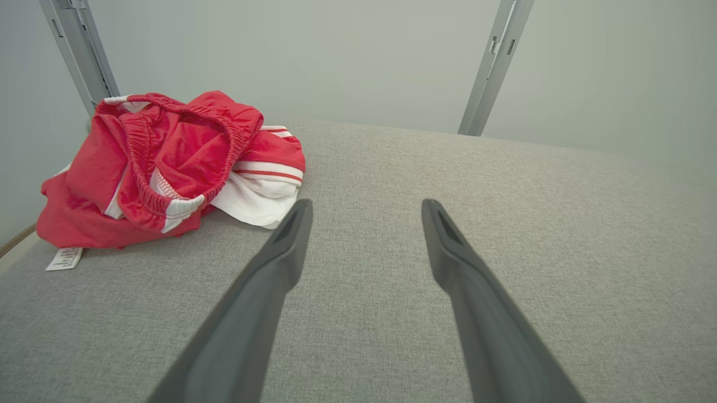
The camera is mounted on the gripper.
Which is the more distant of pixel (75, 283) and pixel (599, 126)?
Pixel (599, 126)
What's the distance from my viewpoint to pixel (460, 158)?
0.399 m
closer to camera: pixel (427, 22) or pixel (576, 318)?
Pixel (576, 318)
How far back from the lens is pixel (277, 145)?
0.282 m
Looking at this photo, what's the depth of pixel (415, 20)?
0.632 m
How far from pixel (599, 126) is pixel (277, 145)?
0.947 m
